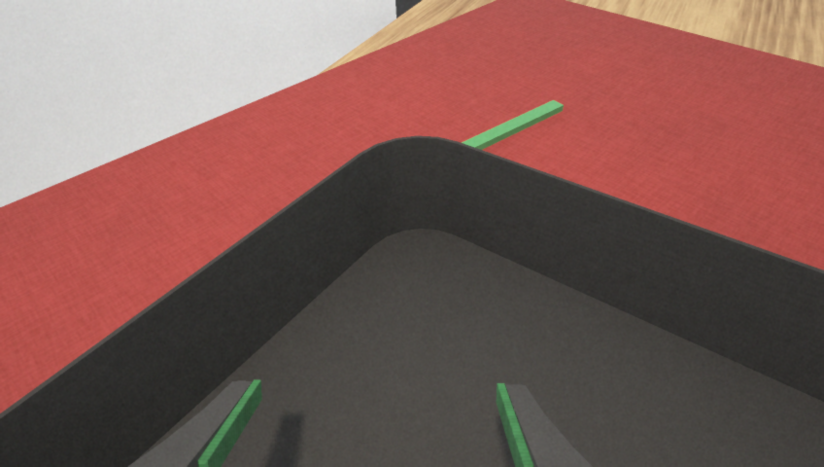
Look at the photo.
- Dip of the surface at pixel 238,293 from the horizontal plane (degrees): 90
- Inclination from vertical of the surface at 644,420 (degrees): 90
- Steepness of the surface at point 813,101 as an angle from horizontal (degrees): 0
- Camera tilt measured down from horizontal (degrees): 43
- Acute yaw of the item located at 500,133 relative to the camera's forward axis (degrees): 55
